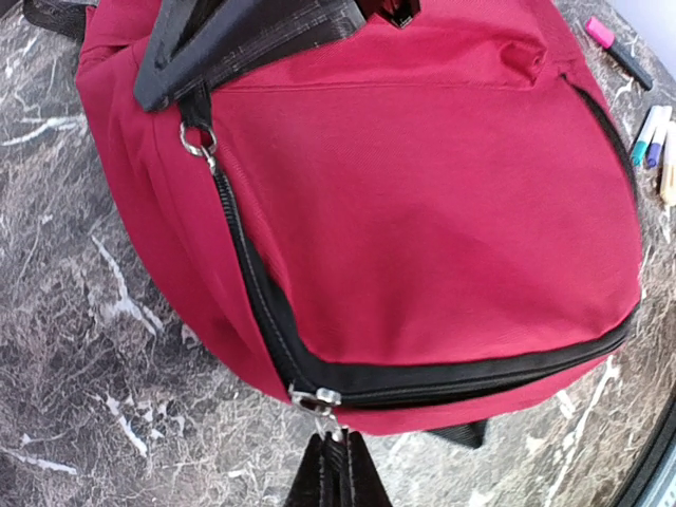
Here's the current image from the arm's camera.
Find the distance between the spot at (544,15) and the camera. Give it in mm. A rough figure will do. ~226 mm
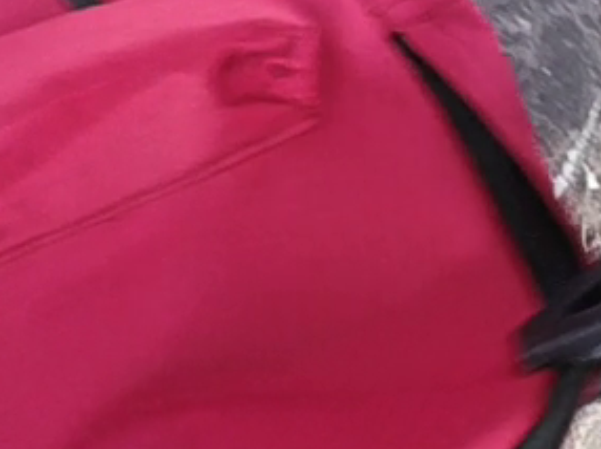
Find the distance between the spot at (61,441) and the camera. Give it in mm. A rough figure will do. ~205 mm
